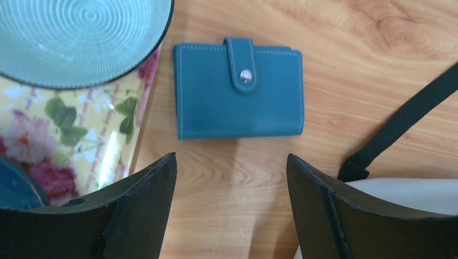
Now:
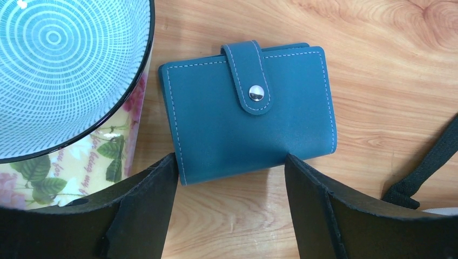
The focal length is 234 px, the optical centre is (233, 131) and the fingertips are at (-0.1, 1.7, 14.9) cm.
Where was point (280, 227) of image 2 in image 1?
[257, 185]
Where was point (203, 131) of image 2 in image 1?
[201, 97]
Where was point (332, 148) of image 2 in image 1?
[299, 129]
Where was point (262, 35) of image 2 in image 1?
[251, 29]
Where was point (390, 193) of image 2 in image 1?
[346, 164]
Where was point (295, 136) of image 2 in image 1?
[273, 114]
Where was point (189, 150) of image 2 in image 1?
[189, 110]
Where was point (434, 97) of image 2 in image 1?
[384, 91]
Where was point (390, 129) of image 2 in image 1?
[349, 113]
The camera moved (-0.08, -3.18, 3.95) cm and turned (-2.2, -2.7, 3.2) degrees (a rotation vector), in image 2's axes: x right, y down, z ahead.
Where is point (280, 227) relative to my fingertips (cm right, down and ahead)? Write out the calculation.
Same point in image 1: (257, 185)
Lens distortion: small
Corrected for the turn = (257, 185) rotated by (2.2, 2.7, -3.2) degrees = (271, 174)
Parallax in y = 174 - 227 = -53 px
Pixels from centre = 174 - 131 = 43 px
Depth = (focal length * move down - pixels from centre * move ahead) / parallax = (234 * (-3.18) - 43 * 3.95) / (-53) = (-744.12 - 169.85) / (-53) = -913.97 / (-53) = 17.2 cm
Right of the camera = (x - centre x) * depth / focal length = (280 - 233) * 17.2 / 234 = 3.5 cm
Down from the camera = (y - centre y) * depth / focal length = (227 - 131) * 17.2 / 234 = 7.1 cm
Offset = (right, down, depth) - fingertips = (3.5, 7.1, 17.2) - (-0.1, 1.7, 14.9) = (3.6, 5.4, 2.3) cm
Between the fingers? no
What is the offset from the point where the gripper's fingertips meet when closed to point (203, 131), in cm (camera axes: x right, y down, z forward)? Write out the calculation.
Same point in image 1: (201, 97)
Lens distortion: small
Corrected for the turn = (201, 97) rotated by (2.2, 2.7, -3.2) degrees = (210, 90)
Parallax in y = 90 - 131 = -41 px
Pixels from centre = 90 - 131 = -41 px
Depth = (focal length * move down - pixels from centre * move ahead) / parallax = (234 * (-3.18) - (-41) * 3.95) / (-41) = (-744.12 - (-161.95)) / (-41) = -582.17 / (-41) = 14.2 cm
Right of the camera = (x - centre x) * depth / focal length = (203 - 233) * 14.2 / 234 = -1.8 cm
Down from the camera = (y - centre y) * depth / focal length = (131 - 131) * 14.2 / 234 = 0.0 cm
Offset = (right, down, depth) - fingertips = (-1.8, 0.0, 14.2) - (-0.1, 1.7, 14.9) = (-1.7, -1.7, -0.7) cm
Between the fingers? maybe
